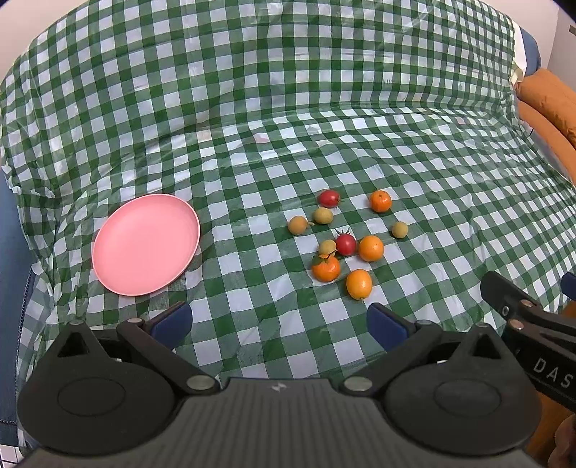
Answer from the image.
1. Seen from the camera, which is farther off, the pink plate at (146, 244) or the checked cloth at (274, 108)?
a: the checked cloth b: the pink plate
a
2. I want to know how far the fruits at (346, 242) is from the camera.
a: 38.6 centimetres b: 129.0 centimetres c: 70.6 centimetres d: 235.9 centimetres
a
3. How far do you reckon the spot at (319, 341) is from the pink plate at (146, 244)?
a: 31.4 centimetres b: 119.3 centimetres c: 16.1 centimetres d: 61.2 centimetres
a
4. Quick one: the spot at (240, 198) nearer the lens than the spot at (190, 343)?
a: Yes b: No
b
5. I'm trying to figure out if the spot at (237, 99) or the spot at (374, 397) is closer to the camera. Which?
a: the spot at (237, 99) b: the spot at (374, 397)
b
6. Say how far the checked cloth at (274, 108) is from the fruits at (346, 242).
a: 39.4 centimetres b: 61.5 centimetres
a
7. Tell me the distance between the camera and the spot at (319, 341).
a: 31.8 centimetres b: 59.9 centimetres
a
